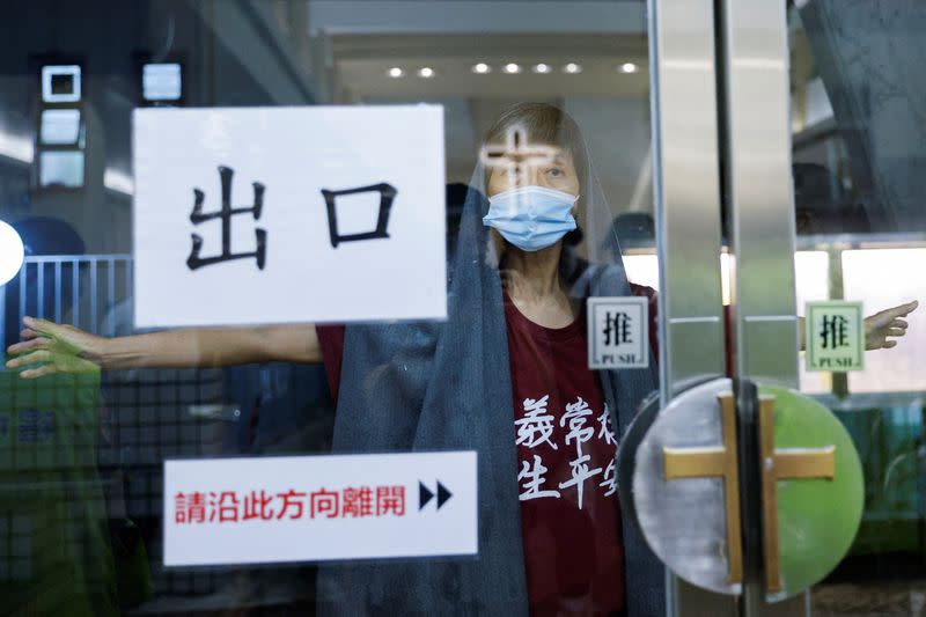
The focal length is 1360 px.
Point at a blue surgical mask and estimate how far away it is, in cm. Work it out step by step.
Pixel: (531, 215)
Edges: (484, 217), (574, 219)
Apparent size = √((574 - 484)² + (219 - 217)²) = 90 px
True size ≈ 13.5 cm
Distance = focal length · true size / apparent size = 1360 · 13.5 / 90 = 204.0 cm
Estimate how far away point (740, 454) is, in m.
1.869
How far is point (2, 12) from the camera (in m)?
2.131
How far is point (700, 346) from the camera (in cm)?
192.8
